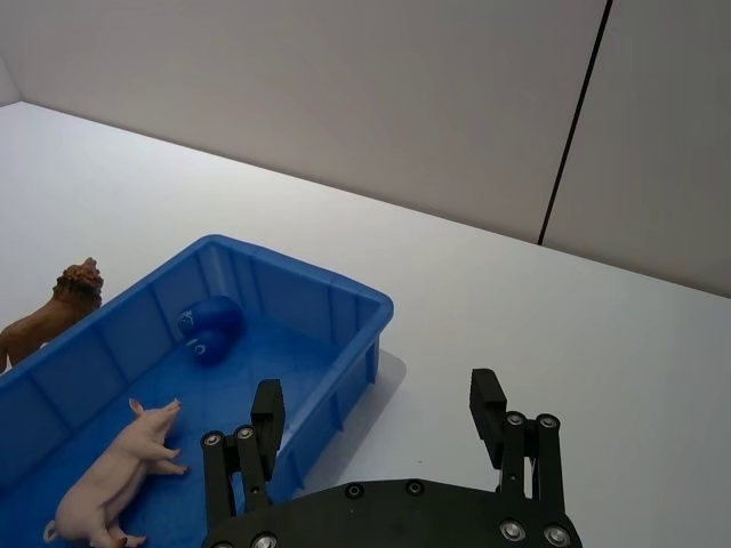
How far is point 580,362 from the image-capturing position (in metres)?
0.363

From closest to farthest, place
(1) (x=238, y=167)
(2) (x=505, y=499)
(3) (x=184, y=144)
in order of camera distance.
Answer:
(2) (x=505, y=499) < (1) (x=238, y=167) < (3) (x=184, y=144)

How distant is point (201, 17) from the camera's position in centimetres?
54.6

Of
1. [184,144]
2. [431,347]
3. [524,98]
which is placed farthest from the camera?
[184,144]

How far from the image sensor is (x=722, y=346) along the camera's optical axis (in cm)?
37.5

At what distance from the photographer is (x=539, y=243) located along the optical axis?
0.498 metres

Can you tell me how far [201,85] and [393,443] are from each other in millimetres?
535

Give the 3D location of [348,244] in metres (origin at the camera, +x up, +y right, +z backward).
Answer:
(0.032, -0.016, -0.492)

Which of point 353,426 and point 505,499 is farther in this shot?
point 353,426

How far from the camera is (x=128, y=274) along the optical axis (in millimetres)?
461

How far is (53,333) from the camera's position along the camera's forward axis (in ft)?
1.122

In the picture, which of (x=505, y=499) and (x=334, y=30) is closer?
(x=505, y=499)

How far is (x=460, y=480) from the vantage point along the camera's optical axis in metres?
0.288

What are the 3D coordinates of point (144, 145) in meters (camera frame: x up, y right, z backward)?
(0.199, -0.337, -0.688)

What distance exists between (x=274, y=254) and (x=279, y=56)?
0.967ft

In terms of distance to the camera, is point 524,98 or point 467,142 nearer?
point 524,98

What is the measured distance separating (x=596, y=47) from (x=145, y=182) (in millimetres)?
545

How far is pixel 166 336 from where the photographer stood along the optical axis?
35.9 centimetres

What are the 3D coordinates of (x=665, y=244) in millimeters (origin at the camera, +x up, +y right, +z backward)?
(29, 295, -435)

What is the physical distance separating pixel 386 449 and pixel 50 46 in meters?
0.813

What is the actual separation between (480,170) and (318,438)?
0.333 m

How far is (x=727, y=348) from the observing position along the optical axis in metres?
0.373

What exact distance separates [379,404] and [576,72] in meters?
0.328
